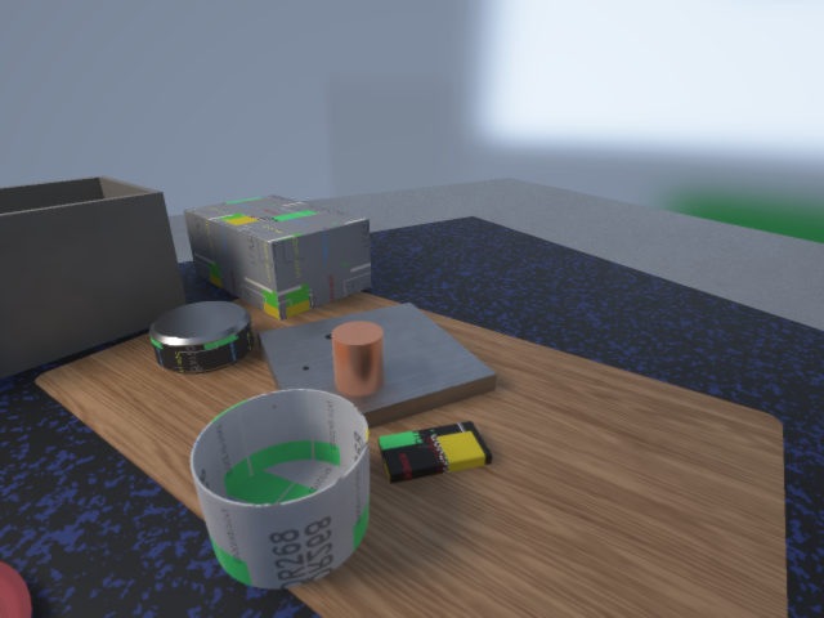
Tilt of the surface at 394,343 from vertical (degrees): 90
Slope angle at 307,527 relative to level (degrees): 89
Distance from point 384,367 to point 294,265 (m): 0.173
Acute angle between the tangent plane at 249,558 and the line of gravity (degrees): 2
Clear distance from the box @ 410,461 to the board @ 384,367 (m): 0.020
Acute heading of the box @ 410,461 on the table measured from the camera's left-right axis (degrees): 15
